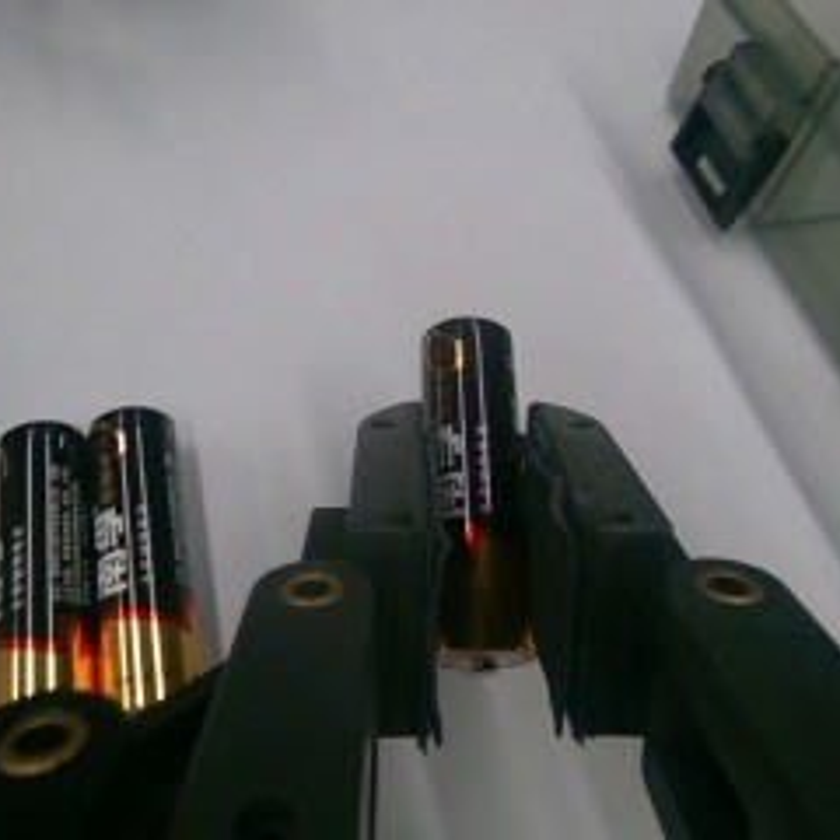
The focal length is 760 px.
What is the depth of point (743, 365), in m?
0.158
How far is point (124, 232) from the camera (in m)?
0.164
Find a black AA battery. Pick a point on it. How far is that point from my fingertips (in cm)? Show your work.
Where the fingertips would meet: pixel (472, 478), depth: about 11.2 cm
Black AA battery: pixel (470, 428), depth: about 10.1 cm
Ahead = object depth - fingertip depth = 10.1 - 11.2 = -1.1 cm
Right of the fingertips: about -0.1 cm
Down from the fingertips: about -0.7 cm
Straight-line distance = sqrt(ahead^2 + right^2 + down^2) = sqrt((-1.1)^2 + (-0.1)^2 + (-0.7)^2) = 1.3 cm
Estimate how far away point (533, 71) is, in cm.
20.5
